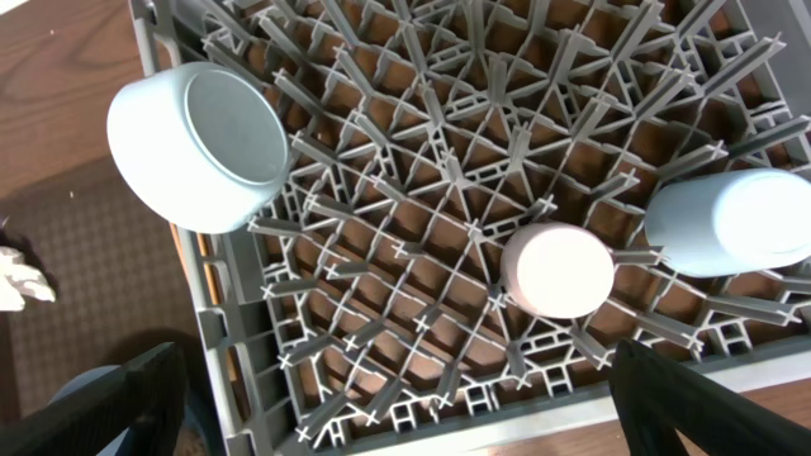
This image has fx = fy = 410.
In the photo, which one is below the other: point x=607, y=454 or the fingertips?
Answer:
point x=607, y=454
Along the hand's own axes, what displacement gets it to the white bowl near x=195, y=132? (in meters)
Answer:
0.122 left, then 0.021 up, then 0.168 forward
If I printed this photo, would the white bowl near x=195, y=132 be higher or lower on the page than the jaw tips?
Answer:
higher
